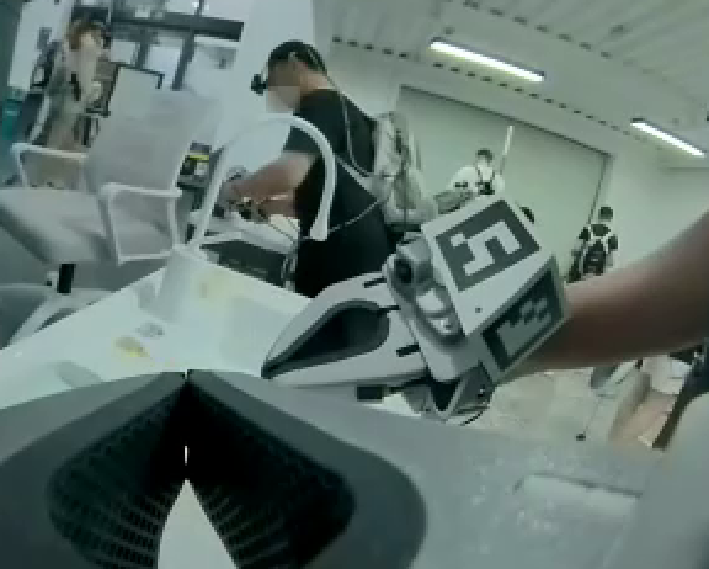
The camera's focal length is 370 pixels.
Operator: Measure the point at (x=163, y=242) to the point at (x=25, y=40), straight line. Report lengths in centimeters.
Robot: 639.6
Operator: Does the camera see the point at (x=102, y=491) from a shorter distance than the point at (x=153, y=341)? (Y/N)
Robot: Y
Operator: What's the camera depth reading for the point at (x=163, y=242), in centimeters?
Robot: 104.6
Operator: Need the camera-distance difference: the point at (x=25, y=40) minus the point at (x=97, y=215). Report lengths in centimeters.
Robot: 265.8
Operator: how far apart the point at (x=134, y=72) and the point at (x=153, y=341)
Report lengths in centimeters.
Robot: 282.1
Operator: Pick the nearer of the point at (x=134, y=72) and the point at (x=107, y=178).
Robot: point at (x=107, y=178)
Operator: How much distance lies between the point at (x=97, y=215) and the point at (x=107, y=178), point to point, in centimeters?
Robot: 26.3
